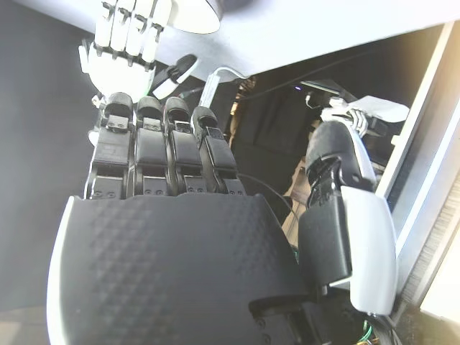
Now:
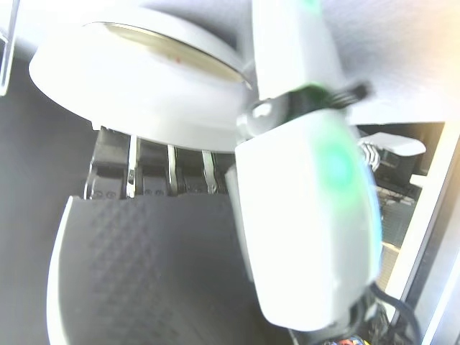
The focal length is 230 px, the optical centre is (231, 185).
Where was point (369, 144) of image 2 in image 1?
[357, 110]
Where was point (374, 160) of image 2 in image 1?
[362, 126]
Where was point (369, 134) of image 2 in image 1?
[357, 98]
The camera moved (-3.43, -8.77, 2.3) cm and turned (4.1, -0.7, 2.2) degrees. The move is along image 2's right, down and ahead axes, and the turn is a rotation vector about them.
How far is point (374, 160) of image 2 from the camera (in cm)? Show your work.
Match in image 1: (362, 126)
Lens distortion: small
With the camera's turn undone = (362, 126) rotated by (-4.1, 0.7, -2.2) degrees = (362, 138)
Disparity in y = 138 - 160 = -22 px
Pixels from centre = 138 - 185 = -47 px
Depth = (focal length * move down - pixels from centre * move ahead) / disparity = (230 * (-8.77) - (-47) * 2.3) / (-22) = (-2017.1 - (-108.1)) / (-22) = -1909 / (-22) = 86.8 cm
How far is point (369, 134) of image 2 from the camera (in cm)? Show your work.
Match in image 1: (357, 98)
Lens distortion: small
With the camera's turn undone = (357, 98) rotated by (-4.1, 0.7, -2.2) degrees = (354, 111)
Disparity in y = 111 - 134 = -23 px
Pixels from centre = 111 - 185 = -74 px
Depth = (focal length * move down - pixels from centre * move ahead) / disparity = (230 * (-8.77) - (-74) * 2.3) / (-23) = (-2017.1 - (-170.2)) / (-23) = -1846.9 / (-23) = 80.3 cm
